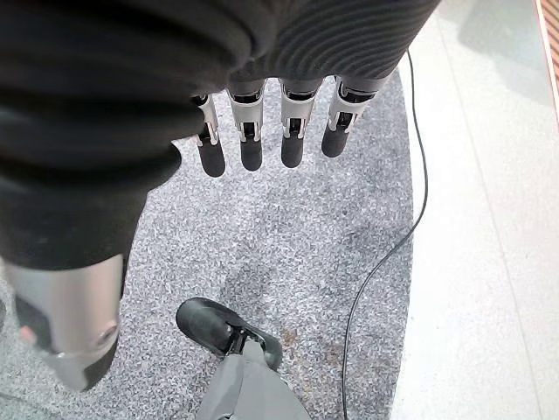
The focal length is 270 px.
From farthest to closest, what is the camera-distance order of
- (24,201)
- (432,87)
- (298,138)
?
(432,87)
(298,138)
(24,201)

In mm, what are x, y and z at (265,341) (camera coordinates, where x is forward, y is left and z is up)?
(460, 2, -194)

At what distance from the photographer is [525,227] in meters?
0.616

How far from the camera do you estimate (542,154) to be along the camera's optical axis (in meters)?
0.686

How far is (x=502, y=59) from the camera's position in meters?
0.785

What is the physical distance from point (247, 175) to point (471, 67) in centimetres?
71.5

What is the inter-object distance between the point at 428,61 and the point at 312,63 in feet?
2.927

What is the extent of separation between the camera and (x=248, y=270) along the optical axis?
52.2 centimetres

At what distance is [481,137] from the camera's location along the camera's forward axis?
68.2 cm

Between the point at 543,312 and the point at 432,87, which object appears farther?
the point at 432,87

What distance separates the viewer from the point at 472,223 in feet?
1.982

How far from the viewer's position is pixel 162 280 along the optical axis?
501 millimetres

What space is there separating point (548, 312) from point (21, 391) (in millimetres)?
982

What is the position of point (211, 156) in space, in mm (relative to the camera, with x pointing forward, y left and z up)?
(171, 35, 43)

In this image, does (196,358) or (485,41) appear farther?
(485,41)

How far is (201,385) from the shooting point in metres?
0.459

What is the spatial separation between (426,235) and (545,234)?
0.293 m

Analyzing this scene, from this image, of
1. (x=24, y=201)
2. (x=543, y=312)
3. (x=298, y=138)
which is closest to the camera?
(x=24, y=201)

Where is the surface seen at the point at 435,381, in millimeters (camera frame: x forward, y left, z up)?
(495, -301, -280)

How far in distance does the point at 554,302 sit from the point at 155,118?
2.711 ft

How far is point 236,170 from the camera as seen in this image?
1.917ft

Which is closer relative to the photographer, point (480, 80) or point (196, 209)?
point (196, 209)

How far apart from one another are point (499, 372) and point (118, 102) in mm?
715
